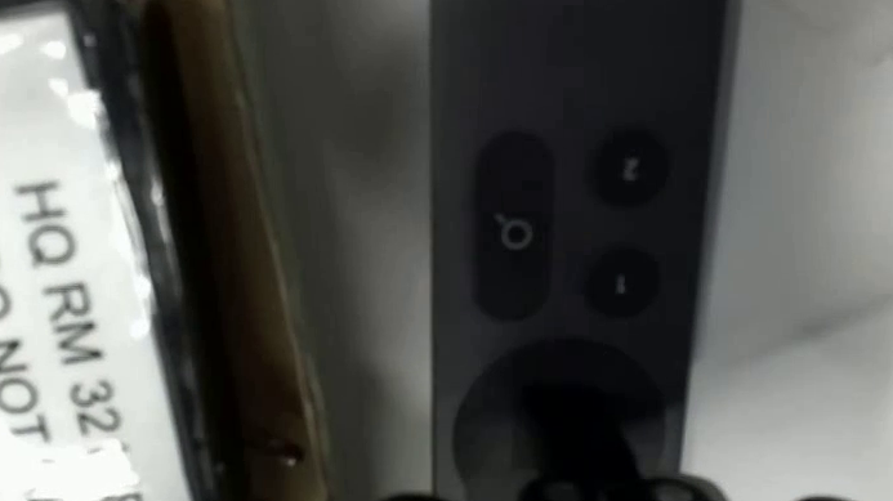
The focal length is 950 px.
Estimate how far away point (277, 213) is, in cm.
14.9
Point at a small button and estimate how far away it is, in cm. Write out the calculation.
Location: (632, 160)
Edges: (593, 168), (668, 168)
Size in the image = 668 - 593 = 75 px
Real size: about 1.2 cm
Depth = focal length * real size / size in the image = 950 * 1.2 / 75 = 15.2 cm
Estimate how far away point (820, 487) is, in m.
0.183
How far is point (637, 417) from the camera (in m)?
0.167
